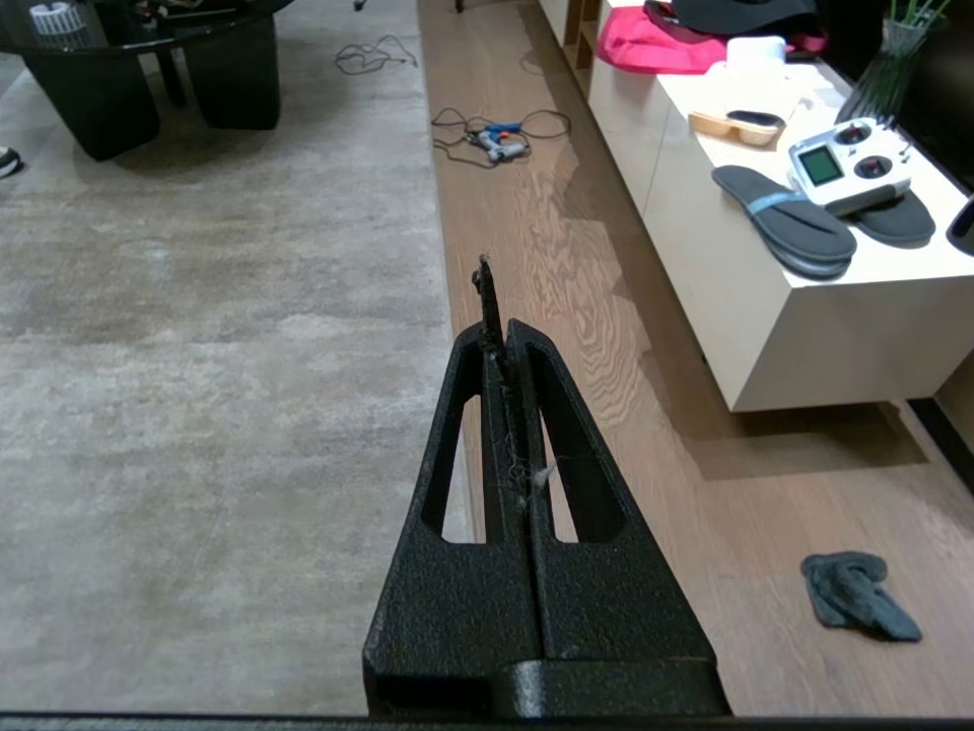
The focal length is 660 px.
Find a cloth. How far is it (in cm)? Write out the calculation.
Pixel: (856, 593)
Opposite edges: (855, 629), (871, 554)
Span in the image = sqrt((871 - 855)**2 + (629 - 554)**2) = 77 px
Physical span ~ 12.1 cm
Distance from the camera = focal length * physical span / span in the image = 660 * 12.1 / 77 = 103.7 cm
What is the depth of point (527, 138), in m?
1.97
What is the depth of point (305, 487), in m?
1.19
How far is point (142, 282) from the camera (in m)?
1.56
